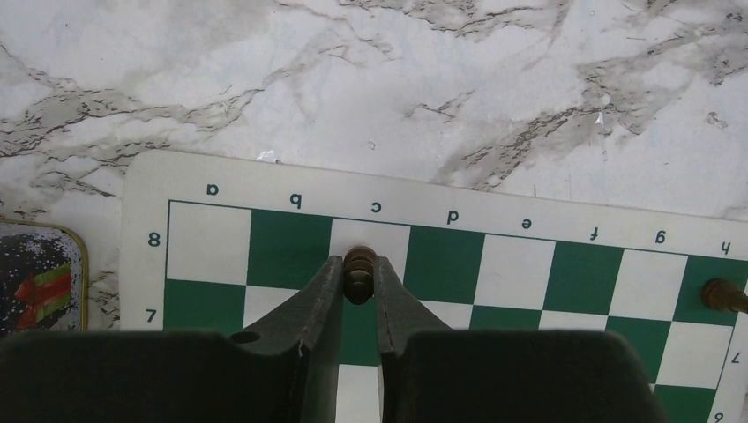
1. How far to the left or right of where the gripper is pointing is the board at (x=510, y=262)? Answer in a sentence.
Measured sideways from the fingers, the position of the board at (x=510, y=262) is 0.07 m to the right.
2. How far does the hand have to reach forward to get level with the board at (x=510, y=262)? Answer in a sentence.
For the fingertips to be even with the board at (x=510, y=262), the arm must advance 0.02 m.
